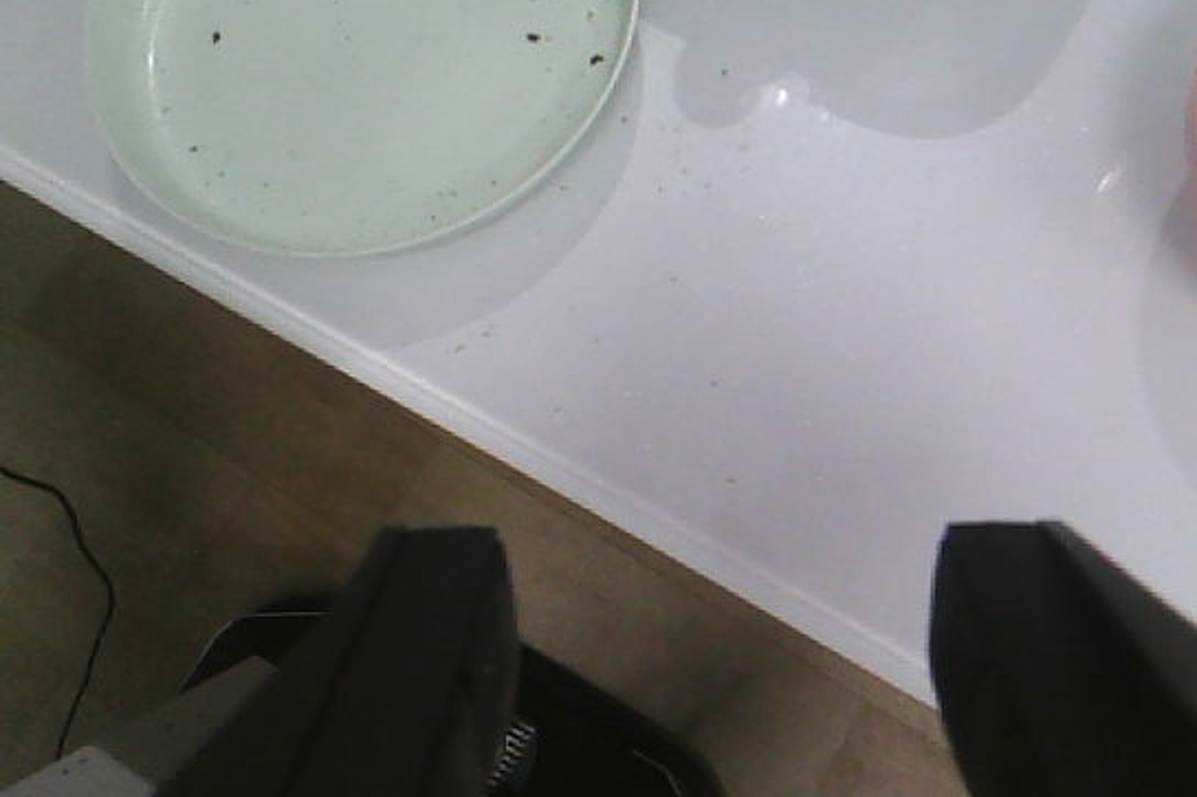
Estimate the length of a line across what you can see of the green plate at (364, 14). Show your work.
Real span ≈ 18.3 cm
Edges: (86, 33), (632, 33)
Span in the image = 632 - 86 = 546 px
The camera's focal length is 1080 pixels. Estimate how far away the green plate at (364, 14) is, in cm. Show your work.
Depth = focal length · real span / span in the image = 1080 · 18.3 / 546 = 36.2 cm
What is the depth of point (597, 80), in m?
0.359
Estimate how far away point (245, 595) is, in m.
1.124
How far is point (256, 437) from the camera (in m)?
1.165
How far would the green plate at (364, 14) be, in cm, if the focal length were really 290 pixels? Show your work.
Depth = focal length · real span / span in the image = 290 · 18.3 / 546 = 9.7 cm
